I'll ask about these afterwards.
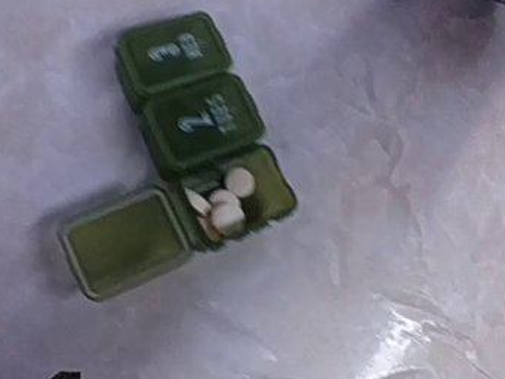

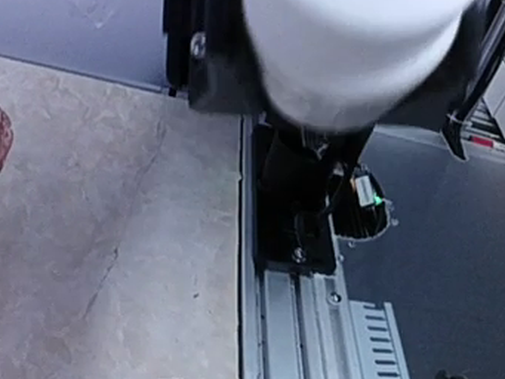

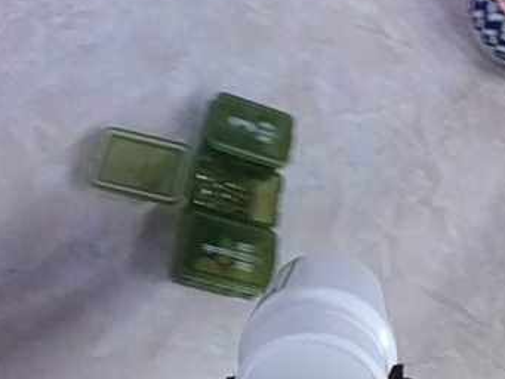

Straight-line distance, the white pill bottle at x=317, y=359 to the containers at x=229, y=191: six inches.
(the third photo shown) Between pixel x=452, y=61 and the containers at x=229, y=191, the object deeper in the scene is pixel x=452, y=61.
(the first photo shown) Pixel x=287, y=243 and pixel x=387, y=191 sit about two inches from each other.
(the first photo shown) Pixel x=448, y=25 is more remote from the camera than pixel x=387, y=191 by two inches.
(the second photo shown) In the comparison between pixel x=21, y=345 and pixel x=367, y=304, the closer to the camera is pixel x=21, y=345.
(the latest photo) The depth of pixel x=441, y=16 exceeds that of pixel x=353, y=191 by three inches.
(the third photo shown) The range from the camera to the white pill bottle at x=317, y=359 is three inches.
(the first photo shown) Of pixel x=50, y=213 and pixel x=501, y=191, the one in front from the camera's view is pixel x=50, y=213.
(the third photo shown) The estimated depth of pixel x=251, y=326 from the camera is four inches.
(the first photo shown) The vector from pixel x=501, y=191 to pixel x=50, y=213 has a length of eight inches.
